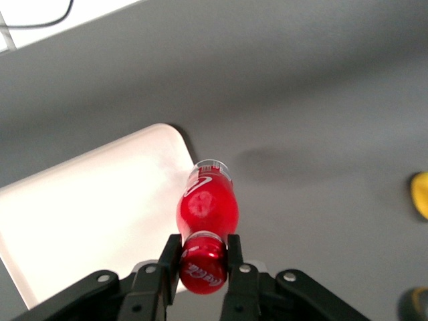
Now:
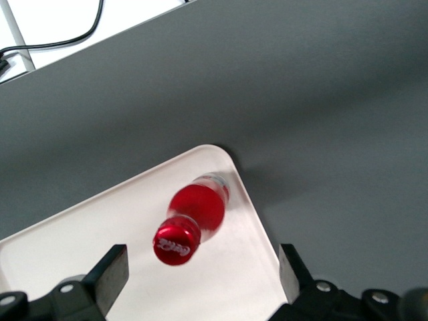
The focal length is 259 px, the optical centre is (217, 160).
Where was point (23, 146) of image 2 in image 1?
[7, 115]
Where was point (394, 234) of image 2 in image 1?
[312, 207]
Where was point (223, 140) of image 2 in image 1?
[178, 121]
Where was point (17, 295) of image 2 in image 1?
on the gripper
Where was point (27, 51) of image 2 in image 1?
[7, 29]
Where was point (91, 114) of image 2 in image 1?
[65, 91]
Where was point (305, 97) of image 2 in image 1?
[248, 88]
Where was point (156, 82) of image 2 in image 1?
[122, 67]
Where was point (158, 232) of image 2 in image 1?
moved
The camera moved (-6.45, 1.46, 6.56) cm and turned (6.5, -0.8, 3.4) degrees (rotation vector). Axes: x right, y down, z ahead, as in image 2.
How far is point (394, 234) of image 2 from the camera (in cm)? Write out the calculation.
Match in image 1: (312, 207)
Lens distortion: small
Without the rotation = (312, 207) rotated by (-6.5, 0.8, -3.4) degrees = (322, 232)
Disparity in x = 322 − 394 = -72 px
Pixels from centre = 322 − 217 = 105 px
Depth = (focal length × move right − pixels from centre × move ahead) ÷ disparity = (259 × (-6.45) − 105 × 6.56) ÷ (-72) = (-1670.55 − 688.8) ÷ (-72) = -2359.35 ÷ (-72) = 32.8 cm
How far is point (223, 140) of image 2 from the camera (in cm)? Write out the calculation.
Match in image 1: (178, 121)
Lens distortion: small
Without the rotation = (178, 121) rotated by (-6.5, 0.8, -3.4) degrees = (181, 153)
Disparity in x = 181 − 223 = -42 px
Pixels from centre = 181 − 217 = -36 px
Depth = (focal length × move right − pixels from centre × move ahead) ÷ disparity = (259 × (-6.45) − (-36) × 6.56) ÷ (-42) = (-1670.55 − (-236.16)) ÷ (-42) = -1434.39 ÷ (-42) = 34.2 cm
